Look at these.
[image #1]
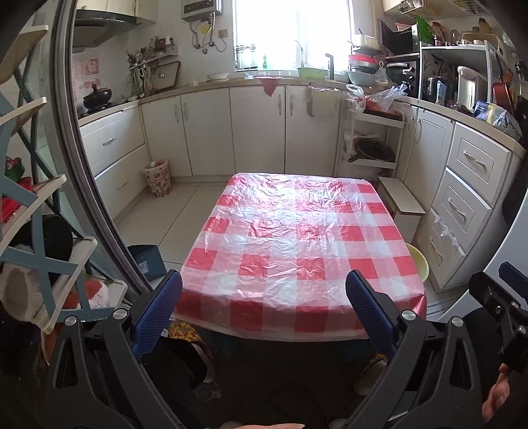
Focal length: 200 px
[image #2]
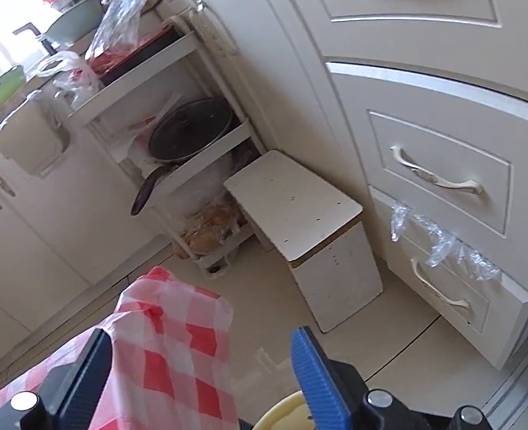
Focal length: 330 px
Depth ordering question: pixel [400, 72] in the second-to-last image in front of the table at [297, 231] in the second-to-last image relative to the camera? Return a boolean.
False
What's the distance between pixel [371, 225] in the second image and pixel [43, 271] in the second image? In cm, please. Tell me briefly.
About 107.1cm apart.
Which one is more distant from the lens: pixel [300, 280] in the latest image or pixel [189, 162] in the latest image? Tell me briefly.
pixel [189, 162] in the latest image
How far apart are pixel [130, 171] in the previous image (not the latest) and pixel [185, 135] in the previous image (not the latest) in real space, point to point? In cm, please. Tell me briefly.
50.2cm
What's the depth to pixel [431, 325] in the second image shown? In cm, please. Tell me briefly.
That's 61.9cm.
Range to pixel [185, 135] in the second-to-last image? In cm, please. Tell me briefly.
136.3cm from the camera.
